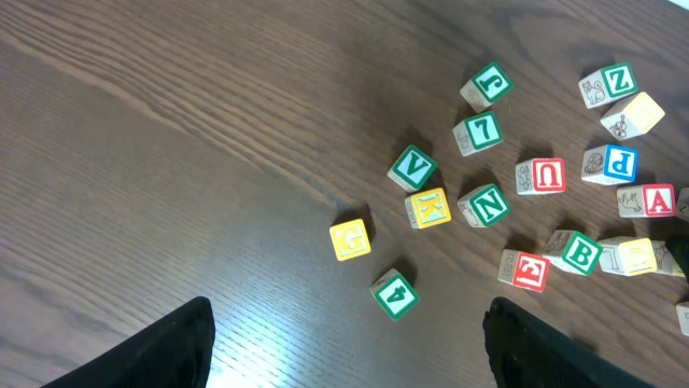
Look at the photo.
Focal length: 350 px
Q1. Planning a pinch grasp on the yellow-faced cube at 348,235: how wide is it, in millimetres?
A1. 29 millimetres

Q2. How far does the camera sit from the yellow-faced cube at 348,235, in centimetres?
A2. 30.3 centimetres

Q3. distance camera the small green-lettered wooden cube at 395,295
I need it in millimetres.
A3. 300 millimetres

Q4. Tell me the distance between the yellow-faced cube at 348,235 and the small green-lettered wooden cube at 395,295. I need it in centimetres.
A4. 6.6 centimetres

